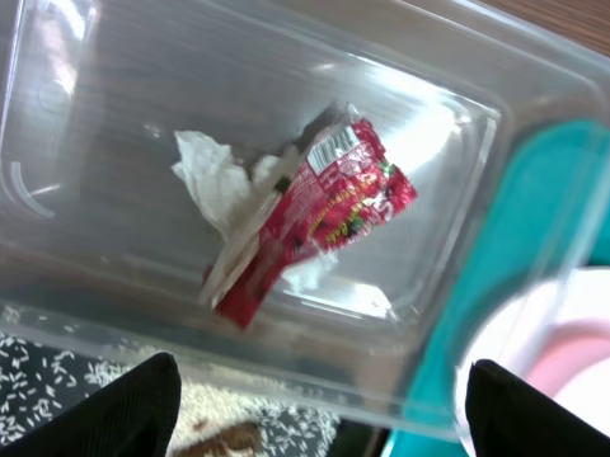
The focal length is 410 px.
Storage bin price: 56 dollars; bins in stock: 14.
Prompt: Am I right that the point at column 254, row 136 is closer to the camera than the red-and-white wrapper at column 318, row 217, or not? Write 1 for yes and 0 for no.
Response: 0

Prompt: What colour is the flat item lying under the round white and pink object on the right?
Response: teal

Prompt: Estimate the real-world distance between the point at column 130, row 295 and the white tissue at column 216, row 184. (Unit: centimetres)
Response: around 9.9 centimetres

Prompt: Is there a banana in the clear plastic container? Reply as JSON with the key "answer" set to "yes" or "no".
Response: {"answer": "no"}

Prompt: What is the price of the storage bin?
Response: 56 dollars

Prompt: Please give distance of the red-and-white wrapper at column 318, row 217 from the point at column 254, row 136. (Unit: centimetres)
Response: around 7.3 centimetres

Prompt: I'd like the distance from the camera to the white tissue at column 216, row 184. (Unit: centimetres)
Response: around 25.5 centimetres

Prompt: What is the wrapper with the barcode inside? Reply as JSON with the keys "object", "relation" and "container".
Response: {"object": "wrapper with barcode", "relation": "in", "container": "clear plastic container"}

